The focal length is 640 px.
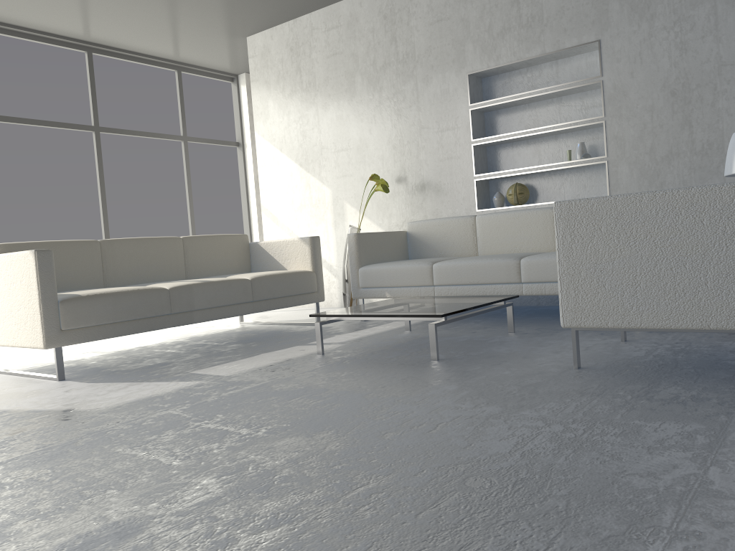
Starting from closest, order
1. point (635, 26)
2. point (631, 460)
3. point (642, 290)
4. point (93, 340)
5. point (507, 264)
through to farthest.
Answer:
point (631, 460)
point (642, 290)
point (93, 340)
point (507, 264)
point (635, 26)

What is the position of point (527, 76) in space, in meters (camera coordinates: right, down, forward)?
(1.13, -1.41, 4.50)

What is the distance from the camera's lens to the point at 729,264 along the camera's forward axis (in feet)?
6.17

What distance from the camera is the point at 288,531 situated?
1.12 meters

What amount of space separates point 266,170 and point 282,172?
7.9 inches

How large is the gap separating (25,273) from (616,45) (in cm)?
354

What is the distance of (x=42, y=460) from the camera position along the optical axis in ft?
5.41

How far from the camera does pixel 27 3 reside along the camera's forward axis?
4.75 metres

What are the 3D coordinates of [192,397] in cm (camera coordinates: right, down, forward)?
(-63, 44, 229)

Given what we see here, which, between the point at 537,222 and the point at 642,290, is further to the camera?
the point at 537,222

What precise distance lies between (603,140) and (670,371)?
251 cm

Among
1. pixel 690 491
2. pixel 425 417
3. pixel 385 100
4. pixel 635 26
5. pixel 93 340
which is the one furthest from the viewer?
pixel 385 100

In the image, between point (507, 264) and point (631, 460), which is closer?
point (631, 460)

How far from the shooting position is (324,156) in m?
5.41

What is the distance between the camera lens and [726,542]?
3.15ft

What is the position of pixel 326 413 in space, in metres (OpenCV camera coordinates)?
(-0.12, 0.41, 1.91)

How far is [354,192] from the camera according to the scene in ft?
17.2

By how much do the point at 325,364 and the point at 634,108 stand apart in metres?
2.57

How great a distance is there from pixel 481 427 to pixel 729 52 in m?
3.07

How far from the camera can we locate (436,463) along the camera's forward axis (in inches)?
55.1

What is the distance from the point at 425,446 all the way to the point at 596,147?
3316 millimetres

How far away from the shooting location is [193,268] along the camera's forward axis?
414 cm

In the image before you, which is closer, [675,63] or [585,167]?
[675,63]
